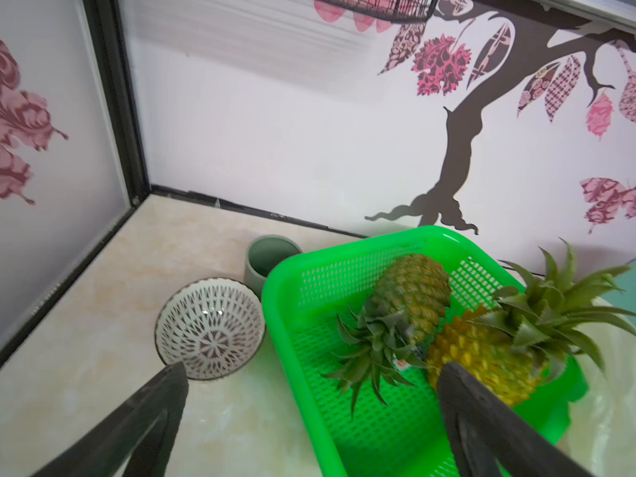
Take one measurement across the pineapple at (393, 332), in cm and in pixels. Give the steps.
True size ≈ 20.0 cm
Opposite edges: (338, 386), (448, 280)
Size in the image = √((448 - 338)² + (386 - 280)²) = 153 px
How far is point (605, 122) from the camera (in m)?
0.440
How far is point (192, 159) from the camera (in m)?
0.498
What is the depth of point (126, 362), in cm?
29.3
